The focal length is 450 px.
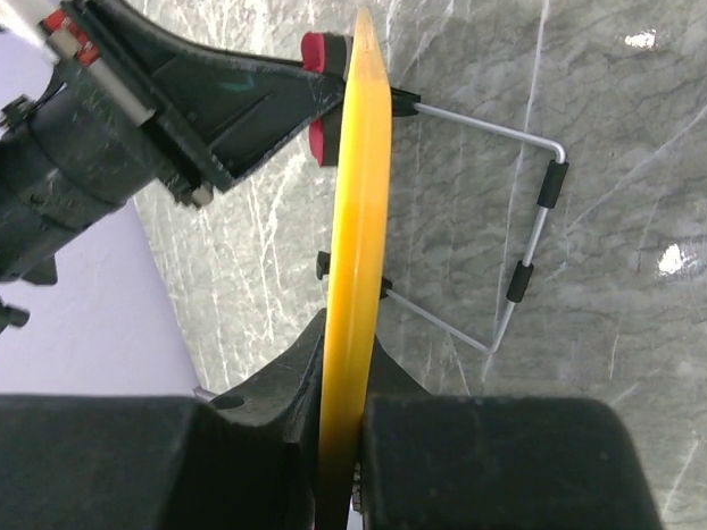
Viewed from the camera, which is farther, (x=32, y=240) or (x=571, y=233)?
(x=571, y=233)

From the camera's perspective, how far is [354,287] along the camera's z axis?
0.228ft

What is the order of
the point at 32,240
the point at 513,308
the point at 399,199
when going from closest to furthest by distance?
the point at 32,240, the point at 513,308, the point at 399,199

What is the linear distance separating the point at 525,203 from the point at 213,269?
0.455 metres

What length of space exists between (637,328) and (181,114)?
0.269 meters

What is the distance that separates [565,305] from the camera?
27.4 centimetres

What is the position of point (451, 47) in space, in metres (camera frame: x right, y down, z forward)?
(0.061, -0.135, 0.273)

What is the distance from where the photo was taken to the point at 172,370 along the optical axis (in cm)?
80.1

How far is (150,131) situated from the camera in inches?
8.40

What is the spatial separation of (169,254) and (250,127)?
536 mm

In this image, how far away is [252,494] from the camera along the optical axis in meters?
0.050

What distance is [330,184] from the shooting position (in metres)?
0.390

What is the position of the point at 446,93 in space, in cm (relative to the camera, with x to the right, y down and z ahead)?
(6.0, -11.1, 28.6)

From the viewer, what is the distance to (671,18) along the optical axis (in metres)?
0.197

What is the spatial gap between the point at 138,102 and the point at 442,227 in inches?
8.12

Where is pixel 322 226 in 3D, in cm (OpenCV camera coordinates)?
(-2.9, -3.6, 41.7)

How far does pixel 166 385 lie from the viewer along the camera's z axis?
794mm

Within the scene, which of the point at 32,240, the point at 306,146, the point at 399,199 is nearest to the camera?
the point at 32,240

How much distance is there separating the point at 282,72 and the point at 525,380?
254 mm

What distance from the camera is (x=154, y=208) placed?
69.7 cm

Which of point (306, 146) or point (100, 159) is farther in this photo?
point (306, 146)

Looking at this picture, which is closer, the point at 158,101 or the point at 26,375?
the point at 158,101

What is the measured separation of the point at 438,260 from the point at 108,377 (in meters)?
0.645
